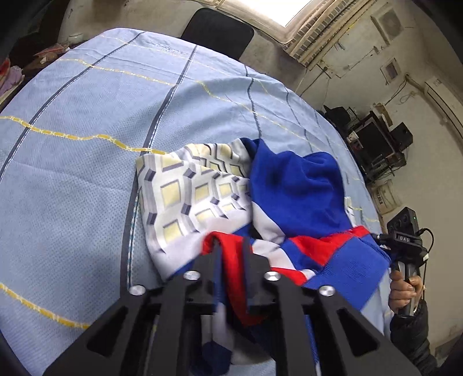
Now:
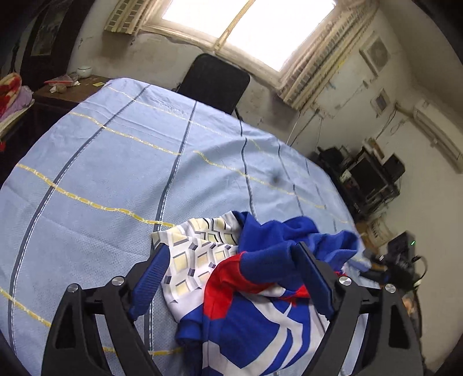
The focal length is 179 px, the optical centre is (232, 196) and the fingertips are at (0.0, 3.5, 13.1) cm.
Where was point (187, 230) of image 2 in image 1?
[183, 155]
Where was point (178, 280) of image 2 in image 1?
[166, 219]
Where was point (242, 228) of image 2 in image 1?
[252, 158]
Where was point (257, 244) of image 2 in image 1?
[273, 177]
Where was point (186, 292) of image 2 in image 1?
[177, 237]
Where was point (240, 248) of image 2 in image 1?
[251, 181]
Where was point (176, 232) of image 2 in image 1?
[167, 156]
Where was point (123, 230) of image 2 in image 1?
[100, 160]
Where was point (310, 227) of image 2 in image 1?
[333, 164]
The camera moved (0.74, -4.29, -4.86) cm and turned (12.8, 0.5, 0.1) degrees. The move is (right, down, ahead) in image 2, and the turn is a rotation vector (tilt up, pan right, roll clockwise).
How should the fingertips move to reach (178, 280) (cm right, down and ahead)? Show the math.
In image 1: (166, 219)
Lens distortion: too large to triangulate
Depth ≈ 16.3 cm
Right of the camera ≈ -5.5 cm
Down from the camera ≈ 8.5 cm
From the fingertips = (right, down, depth) − fingertips = (-5.5, 8.5, 16.3) − (0.0, 3.5, 13.1) = (-5.5, 5.0, 3.2) cm
Would the fingertips close on that exact spot? no
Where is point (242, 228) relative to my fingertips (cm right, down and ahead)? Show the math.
In image 1: (252, 158)
Lens distortion: small
Without the rotation = (252, 158) rotated by (-12.8, -0.5, -0.1) degrees = (250, 199)
Disparity in y = 199 − 228 = -29 px
Pixels from centre = 199 − 196 = 3 px
Depth = (focal length × move down − pixels from centre × move ahead) ÷ disparity = (179 × (-4.29) − 3 × (-4.86)) ÷ (-29) = (-767.91 − (-14.58)) ÷ (-29) = -753.33 ÷ (-29) = 26.0 cm
Right of the camera = (x − centre x) × depth ÷ focal length = (242 − 232) × 26.0 ÷ 179 = 1.5 cm
Down from the camera = (y − centre y) × depth ÷ focal length = (228 − 196) × 26.0 ÷ 179 = 4.6 cm
From the fingertips = (right, down, depth) − fingertips = (1.5, 4.6, 26.0) − (0.0, 3.5, 13.1) = (1.5, 1.1, 12.9) cm
Would the fingertips close on that exact spot? no
